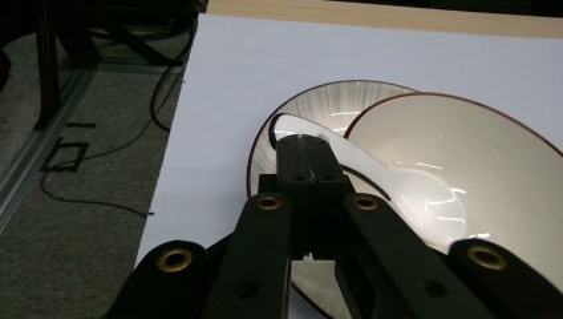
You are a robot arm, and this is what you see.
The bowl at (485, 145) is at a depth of 0.153 meters.
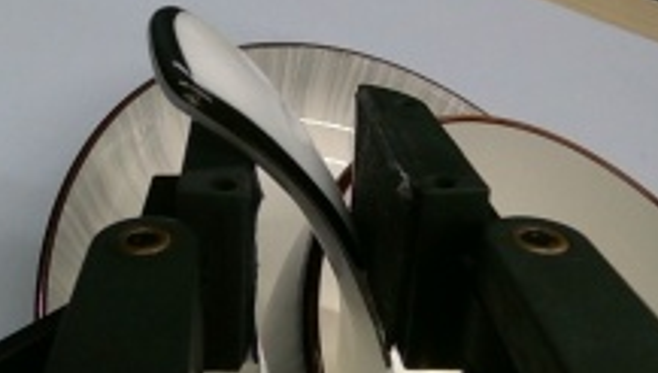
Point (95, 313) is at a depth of 0.061 meters.
